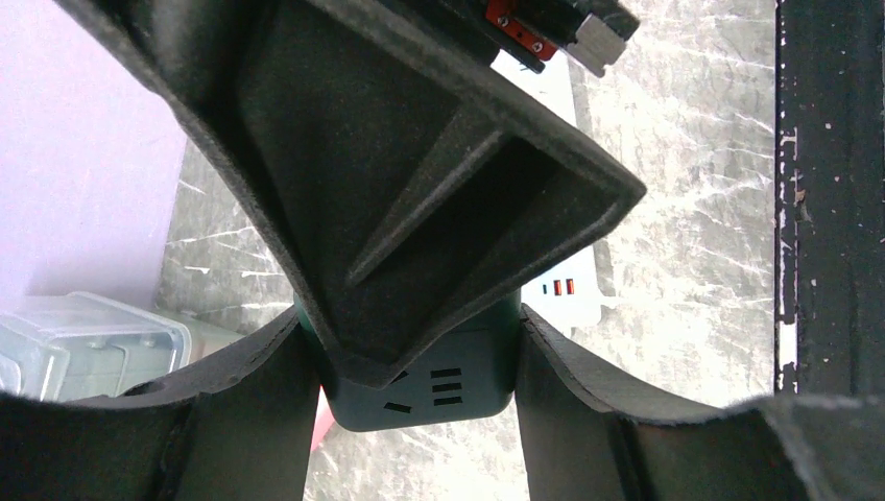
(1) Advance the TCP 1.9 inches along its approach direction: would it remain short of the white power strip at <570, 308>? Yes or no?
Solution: Yes
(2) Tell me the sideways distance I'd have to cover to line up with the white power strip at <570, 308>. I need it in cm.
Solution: Right by 11.1 centimeters
